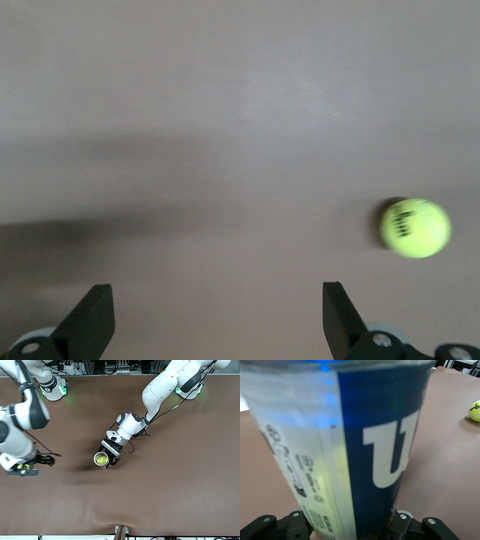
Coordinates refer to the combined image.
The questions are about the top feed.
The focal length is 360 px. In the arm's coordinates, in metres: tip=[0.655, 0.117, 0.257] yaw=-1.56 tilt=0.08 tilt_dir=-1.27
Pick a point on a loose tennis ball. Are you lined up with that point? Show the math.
Loose tennis ball: pixel (414, 227)
Going straight down, the gripper lands at: (214, 190)
Error right in the picture ≈ 0.217 m
Error up in the picture ≈ -0.038 m
Picture right, in the arm's axes = (cos(yaw), sin(yaw)) = (cos(-1.56), sin(-1.56)) = (0.011, -1.000)
Picture up, in the arm's axes = (-sin(yaw), cos(yaw)) = (1.000, 0.011)
Move = error right × picture right + error up × picture up = 0.217 × (0.011, -1.000) + (-0.038) × (1.000, 0.011) = (-0.036, -0.217) m
Goal = tip + move = (0.655, 0.117) + (-0.036, -0.217) = (0.619, -0.100) m
Length of the move = √((-0.036)² + (-0.217)²) = 0.220 m
Lined up (within 0.02 m)? 0.220 ≥ 0.02, so no
